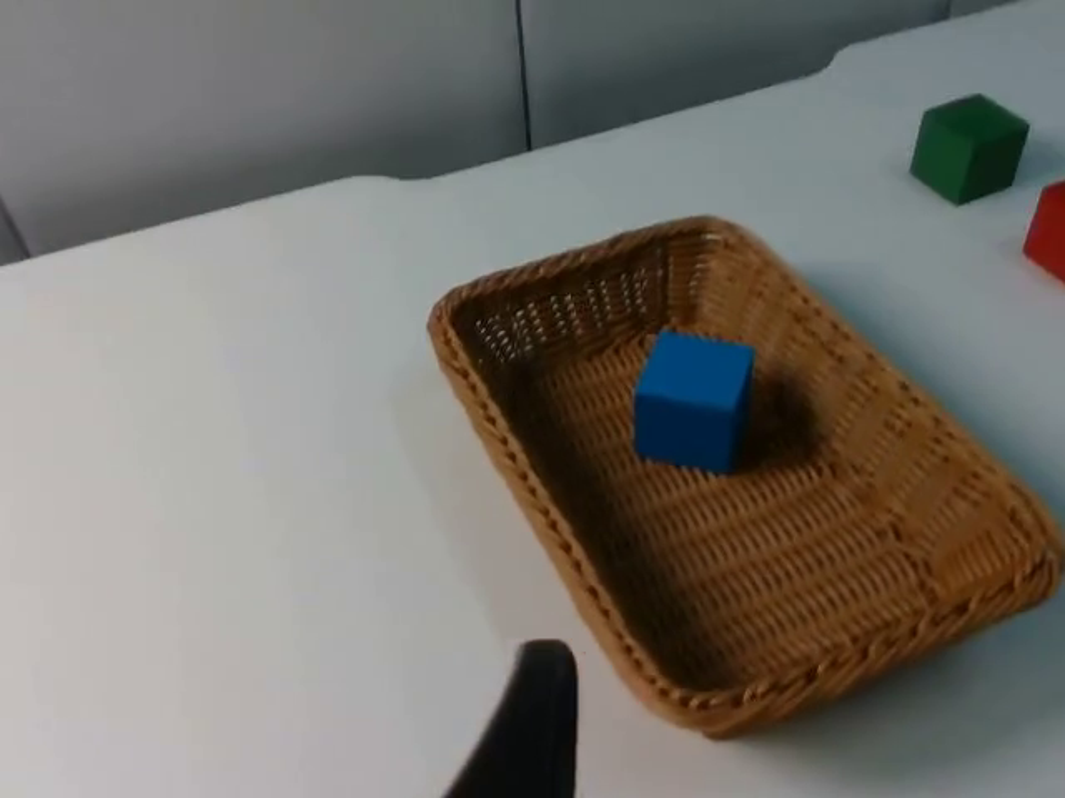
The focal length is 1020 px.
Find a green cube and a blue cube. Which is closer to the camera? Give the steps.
Green cube: at (969, 148), depth ≈ 68.2 cm
Blue cube: at (694, 401), depth ≈ 50.4 cm
Compare the depths: 50.4 < 68.2
Closer to the camera: blue cube
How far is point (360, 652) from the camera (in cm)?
49.0
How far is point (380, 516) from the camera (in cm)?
54.9
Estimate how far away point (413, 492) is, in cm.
55.9
